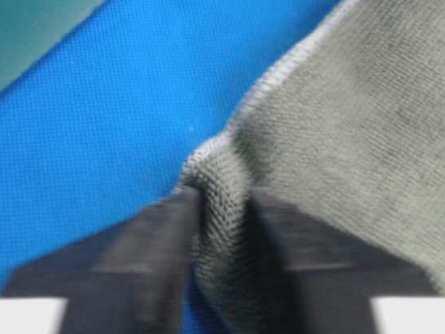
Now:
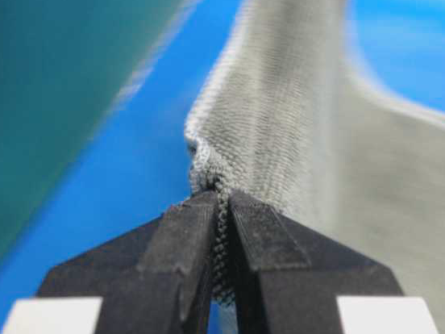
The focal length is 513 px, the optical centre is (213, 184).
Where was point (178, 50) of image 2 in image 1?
out of view
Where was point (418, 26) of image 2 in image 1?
out of view
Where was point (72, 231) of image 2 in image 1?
[117, 55]
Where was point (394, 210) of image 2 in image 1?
out of view
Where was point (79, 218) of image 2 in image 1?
[136, 31]
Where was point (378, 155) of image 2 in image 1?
out of view
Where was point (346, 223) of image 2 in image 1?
out of view
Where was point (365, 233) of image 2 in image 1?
out of view
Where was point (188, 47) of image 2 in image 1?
out of view
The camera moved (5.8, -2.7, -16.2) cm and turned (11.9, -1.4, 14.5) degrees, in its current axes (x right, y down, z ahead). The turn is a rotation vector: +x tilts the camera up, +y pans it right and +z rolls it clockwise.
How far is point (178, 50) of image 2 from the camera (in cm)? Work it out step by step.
Match in image 1: out of view, so can't triangulate
Depth: about 38.5 cm
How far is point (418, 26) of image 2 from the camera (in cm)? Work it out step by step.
Match in image 1: out of view, so can't triangulate
Depth: about 37.5 cm
